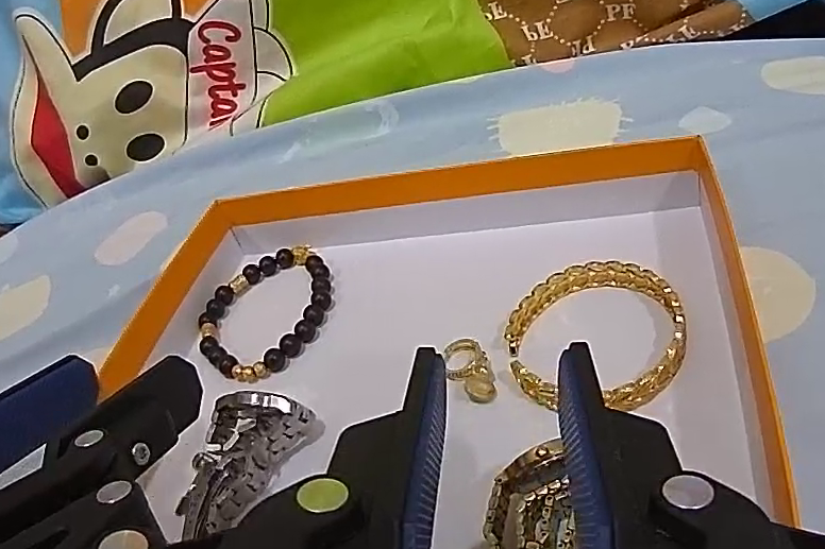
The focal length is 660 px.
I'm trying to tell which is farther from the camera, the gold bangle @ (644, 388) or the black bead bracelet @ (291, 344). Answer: the black bead bracelet
